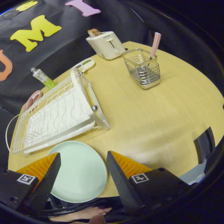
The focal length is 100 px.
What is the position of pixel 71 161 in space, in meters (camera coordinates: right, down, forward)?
(-0.092, 0.141, 0.204)

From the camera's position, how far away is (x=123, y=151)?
0.189m

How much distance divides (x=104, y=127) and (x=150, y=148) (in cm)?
11.4

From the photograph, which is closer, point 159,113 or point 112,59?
point 159,113

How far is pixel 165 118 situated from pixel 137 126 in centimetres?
6.9

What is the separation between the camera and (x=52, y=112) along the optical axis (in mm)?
371

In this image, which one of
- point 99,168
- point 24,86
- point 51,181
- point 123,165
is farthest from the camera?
point 24,86

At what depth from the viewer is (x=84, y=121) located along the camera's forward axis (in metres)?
0.182

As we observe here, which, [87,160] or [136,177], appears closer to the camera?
[136,177]

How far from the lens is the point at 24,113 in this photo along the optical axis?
359 millimetres

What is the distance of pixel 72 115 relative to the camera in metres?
0.310

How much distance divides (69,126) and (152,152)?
0.246 m

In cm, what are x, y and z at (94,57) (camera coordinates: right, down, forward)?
(-9.1, -44.7, 61.3)

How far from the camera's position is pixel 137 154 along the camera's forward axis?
6.86 inches

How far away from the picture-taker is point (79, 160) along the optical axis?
0.654 ft

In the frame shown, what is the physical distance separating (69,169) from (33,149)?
147 mm

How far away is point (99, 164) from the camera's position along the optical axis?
0.179m

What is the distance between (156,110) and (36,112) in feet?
1.746

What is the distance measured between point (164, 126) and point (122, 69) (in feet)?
1.010

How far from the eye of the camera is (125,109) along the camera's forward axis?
0.256 m

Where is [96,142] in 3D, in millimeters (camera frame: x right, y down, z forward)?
(-33, 83, 222)

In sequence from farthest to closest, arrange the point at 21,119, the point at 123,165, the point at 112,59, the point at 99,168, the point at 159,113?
the point at 112,59, the point at 21,119, the point at 159,113, the point at 99,168, the point at 123,165

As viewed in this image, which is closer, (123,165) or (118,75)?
(123,165)
